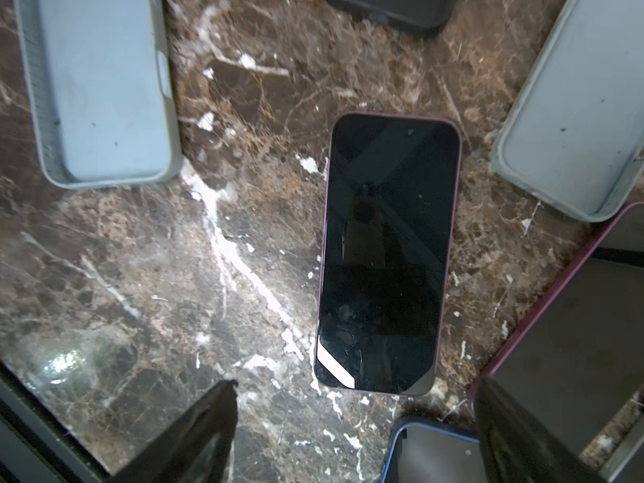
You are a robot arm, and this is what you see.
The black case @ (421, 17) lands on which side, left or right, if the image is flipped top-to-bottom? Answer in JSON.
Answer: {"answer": "right"}
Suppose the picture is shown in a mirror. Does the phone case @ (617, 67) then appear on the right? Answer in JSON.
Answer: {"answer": "no"}
